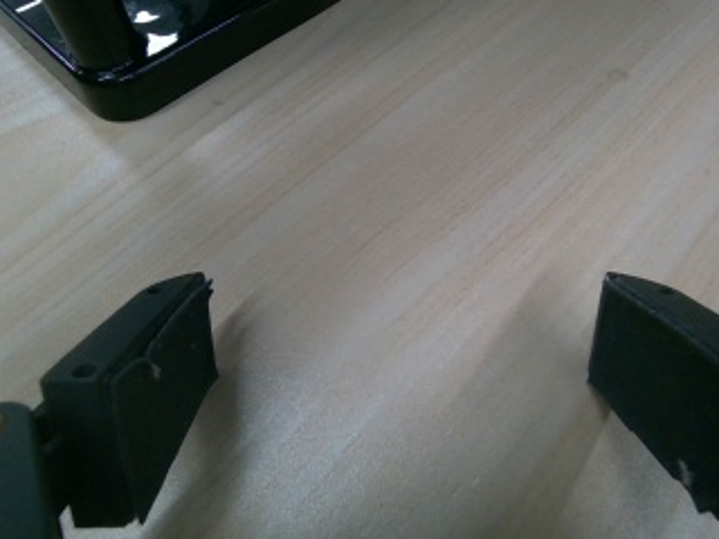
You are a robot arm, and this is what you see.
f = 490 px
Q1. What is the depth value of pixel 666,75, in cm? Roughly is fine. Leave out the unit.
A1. 15

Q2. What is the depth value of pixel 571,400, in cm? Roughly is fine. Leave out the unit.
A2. 10

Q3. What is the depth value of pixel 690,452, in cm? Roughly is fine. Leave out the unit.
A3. 7

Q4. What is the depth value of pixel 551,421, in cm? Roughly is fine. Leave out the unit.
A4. 10

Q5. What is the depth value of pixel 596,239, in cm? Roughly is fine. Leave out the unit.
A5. 12

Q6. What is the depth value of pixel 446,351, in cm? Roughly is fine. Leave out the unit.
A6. 10

